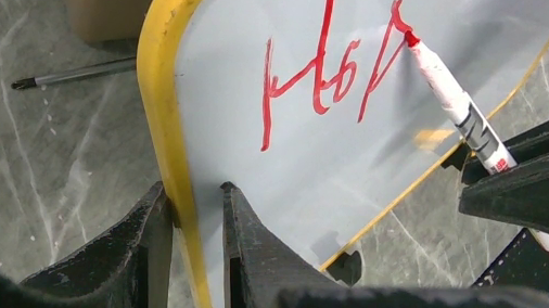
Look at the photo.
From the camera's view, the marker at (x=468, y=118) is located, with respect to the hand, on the right.
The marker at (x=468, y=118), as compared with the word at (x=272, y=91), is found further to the right in the image.
